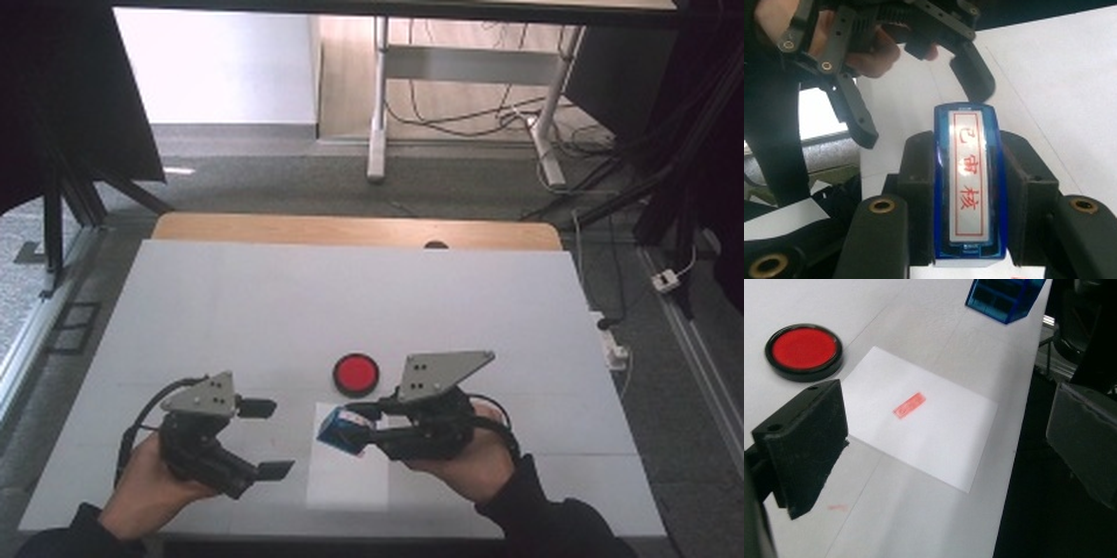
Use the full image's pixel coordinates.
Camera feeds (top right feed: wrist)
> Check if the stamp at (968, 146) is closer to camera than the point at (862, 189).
yes
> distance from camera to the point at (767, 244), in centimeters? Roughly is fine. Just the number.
28
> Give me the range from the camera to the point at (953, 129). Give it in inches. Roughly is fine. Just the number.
4
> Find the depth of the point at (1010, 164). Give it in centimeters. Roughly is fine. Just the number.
8
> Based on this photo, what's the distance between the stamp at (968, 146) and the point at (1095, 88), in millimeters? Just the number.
349
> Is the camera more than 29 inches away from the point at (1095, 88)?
no
